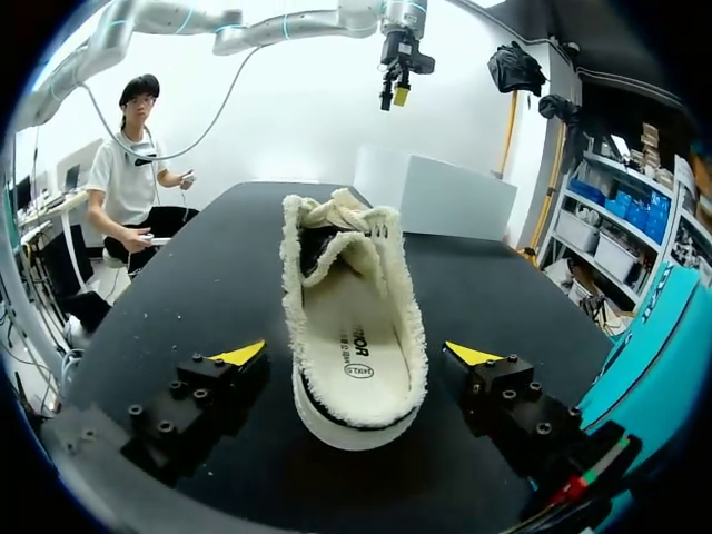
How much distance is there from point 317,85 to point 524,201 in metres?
1.896

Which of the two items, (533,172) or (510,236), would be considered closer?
(533,172)

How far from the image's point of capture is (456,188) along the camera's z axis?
0.395 meters

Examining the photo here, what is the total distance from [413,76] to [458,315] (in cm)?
165.5

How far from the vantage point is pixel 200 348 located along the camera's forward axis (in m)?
0.143

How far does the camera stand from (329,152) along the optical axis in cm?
140.4

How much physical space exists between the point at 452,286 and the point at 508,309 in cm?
8.3

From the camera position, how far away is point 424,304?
0.240m

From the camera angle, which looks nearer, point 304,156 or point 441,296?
point 441,296

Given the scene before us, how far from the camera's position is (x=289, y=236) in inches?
5.12

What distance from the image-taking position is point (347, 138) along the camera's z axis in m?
1.371

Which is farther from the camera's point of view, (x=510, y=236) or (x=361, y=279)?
(x=510, y=236)

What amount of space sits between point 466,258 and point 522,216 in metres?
1.907

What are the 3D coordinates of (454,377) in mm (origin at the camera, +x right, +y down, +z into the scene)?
(41, 48, 87)

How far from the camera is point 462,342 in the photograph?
0.194 m

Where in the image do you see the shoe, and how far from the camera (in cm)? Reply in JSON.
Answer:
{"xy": [356, 334], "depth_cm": 14.9}

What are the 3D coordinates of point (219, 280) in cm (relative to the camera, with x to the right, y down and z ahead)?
(-14.9, 1.7, 22.0)

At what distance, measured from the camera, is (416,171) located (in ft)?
1.201
